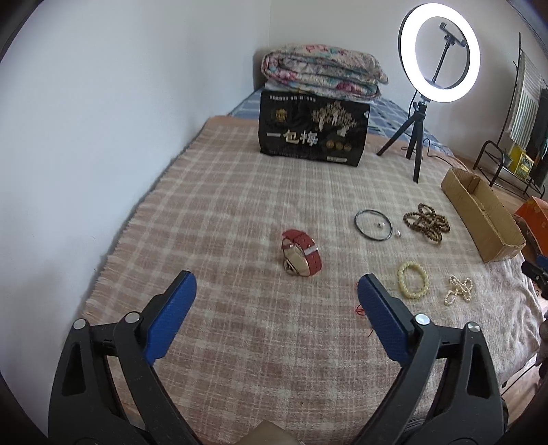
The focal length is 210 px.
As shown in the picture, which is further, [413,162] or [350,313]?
[413,162]

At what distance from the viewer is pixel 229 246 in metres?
0.289

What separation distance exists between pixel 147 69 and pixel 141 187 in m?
0.235

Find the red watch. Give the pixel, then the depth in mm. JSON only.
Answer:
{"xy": [301, 252], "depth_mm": 234}

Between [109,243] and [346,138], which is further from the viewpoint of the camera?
[346,138]

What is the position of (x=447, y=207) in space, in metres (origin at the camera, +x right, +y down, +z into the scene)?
(0.407, -0.020, 0.374)

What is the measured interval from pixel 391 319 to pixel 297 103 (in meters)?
0.430

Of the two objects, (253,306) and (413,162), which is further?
(413,162)

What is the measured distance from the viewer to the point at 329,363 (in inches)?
7.20

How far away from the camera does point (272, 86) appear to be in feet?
3.487

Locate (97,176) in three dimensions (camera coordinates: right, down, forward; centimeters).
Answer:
(-26.8, -6.0, 23.2)

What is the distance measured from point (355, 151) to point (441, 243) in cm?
26.9

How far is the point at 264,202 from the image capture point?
13.97 inches

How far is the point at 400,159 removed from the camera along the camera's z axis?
1.720 feet

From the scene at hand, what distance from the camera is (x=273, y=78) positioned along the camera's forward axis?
1.017 meters

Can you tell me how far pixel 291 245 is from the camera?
9.72 inches

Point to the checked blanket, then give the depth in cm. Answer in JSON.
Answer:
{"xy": [223, 205], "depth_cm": 34.3}

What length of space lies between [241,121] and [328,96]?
756 mm

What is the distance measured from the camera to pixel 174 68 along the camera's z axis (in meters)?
0.352
